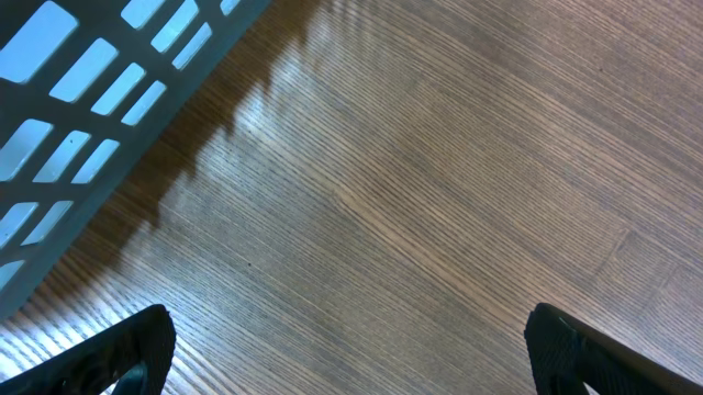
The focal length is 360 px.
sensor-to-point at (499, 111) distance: 23 centimeters.
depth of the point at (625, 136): 23 centimeters.
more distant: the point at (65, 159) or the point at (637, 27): The point at (637, 27).
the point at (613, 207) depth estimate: 22 centimeters.
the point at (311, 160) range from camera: 22 centimeters.
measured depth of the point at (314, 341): 22 centimeters.
